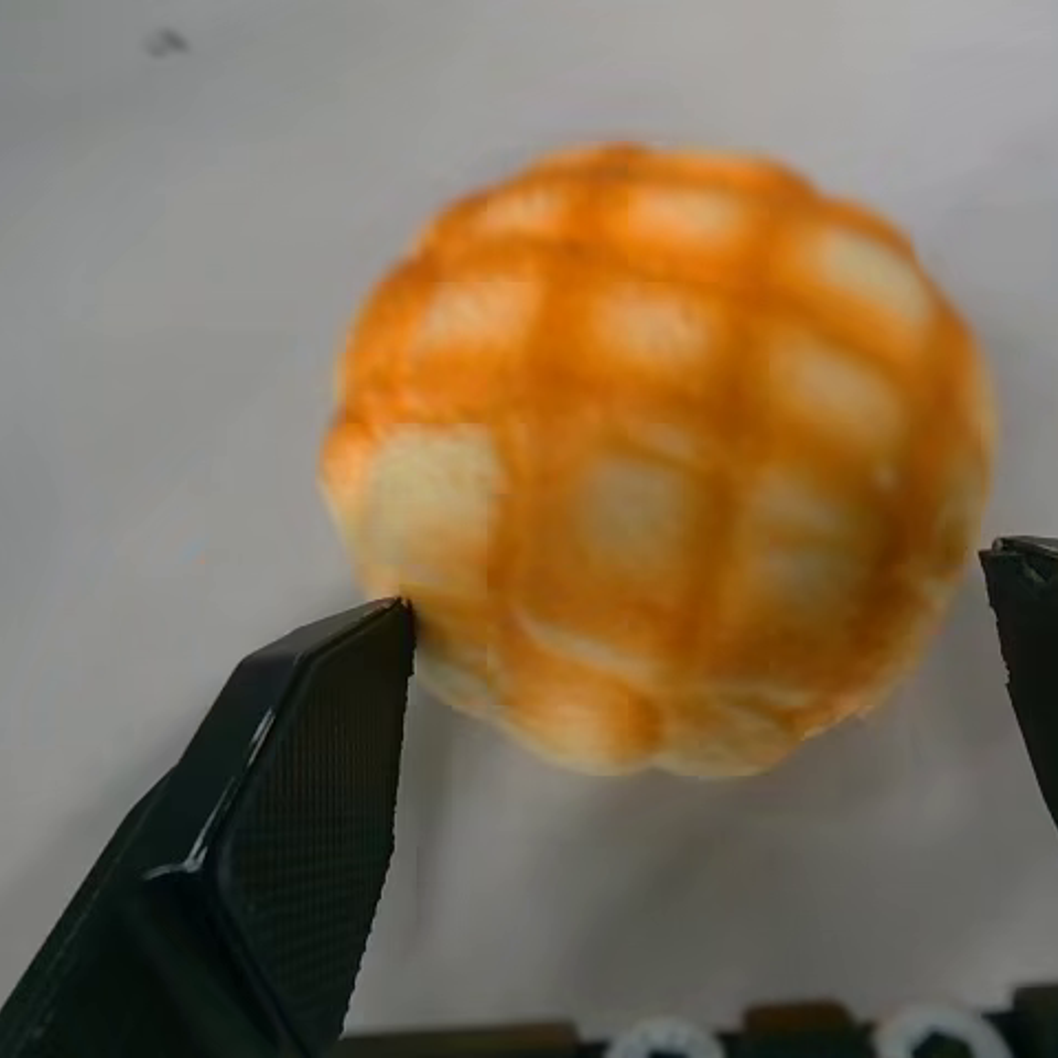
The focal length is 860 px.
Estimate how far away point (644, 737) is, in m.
0.094
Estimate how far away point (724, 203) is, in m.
0.100
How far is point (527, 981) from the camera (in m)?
0.098
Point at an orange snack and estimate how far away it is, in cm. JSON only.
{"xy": [660, 441], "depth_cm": 8.7}
